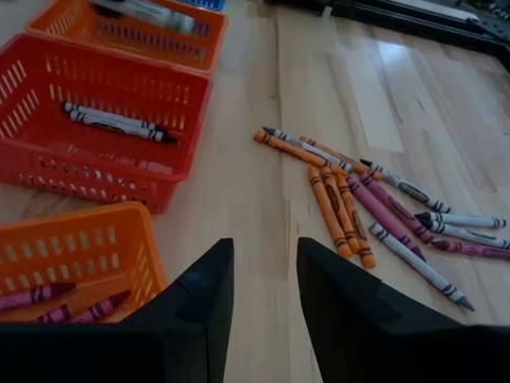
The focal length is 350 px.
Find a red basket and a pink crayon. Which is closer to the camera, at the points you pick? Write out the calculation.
Red basket: at (1, 117), depth ≈ 24.5 cm
Pink crayon: at (362, 196), depth ≈ 30.0 cm
Comparison: 24.5 < 30.0
Closer: red basket
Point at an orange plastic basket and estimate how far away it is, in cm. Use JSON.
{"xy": [70, 21], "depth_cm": 32.1}
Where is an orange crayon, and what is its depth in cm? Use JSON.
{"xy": [313, 175], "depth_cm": 30.3}
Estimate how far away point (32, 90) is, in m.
0.28
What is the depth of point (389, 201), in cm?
30.1
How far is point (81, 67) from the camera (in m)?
0.27
